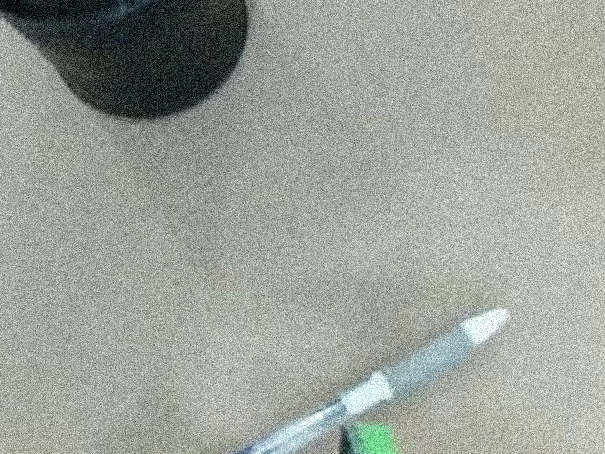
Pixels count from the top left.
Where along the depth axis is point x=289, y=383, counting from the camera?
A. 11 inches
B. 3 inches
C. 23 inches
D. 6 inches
A. 11 inches
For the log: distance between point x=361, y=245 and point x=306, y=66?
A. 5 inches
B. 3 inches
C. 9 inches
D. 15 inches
B. 3 inches
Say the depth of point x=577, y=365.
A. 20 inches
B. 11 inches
B. 11 inches
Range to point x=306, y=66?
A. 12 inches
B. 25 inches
A. 12 inches
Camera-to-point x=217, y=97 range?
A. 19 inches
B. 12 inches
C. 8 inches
B. 12 inches
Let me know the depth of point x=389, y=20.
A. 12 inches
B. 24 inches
A. 12 inches
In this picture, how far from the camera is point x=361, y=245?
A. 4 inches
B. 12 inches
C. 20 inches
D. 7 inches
B. 12 inches
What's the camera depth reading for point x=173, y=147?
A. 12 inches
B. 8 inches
A. 12 inches
